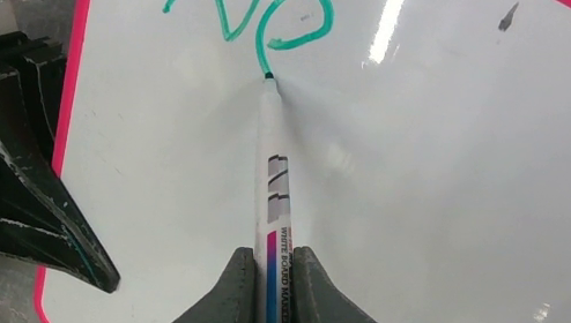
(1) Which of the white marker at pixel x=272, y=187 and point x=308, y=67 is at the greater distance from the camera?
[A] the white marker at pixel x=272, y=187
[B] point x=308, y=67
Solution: B
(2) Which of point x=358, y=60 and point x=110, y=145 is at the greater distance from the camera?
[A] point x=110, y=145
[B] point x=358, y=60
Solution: A
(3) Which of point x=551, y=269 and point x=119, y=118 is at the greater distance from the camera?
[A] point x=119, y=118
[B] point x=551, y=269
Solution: A
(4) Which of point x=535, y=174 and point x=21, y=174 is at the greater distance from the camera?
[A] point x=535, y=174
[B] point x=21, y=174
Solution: B
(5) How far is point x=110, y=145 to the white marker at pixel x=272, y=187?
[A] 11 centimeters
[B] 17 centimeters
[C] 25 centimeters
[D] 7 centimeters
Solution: A
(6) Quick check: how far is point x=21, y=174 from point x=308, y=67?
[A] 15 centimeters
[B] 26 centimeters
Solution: A
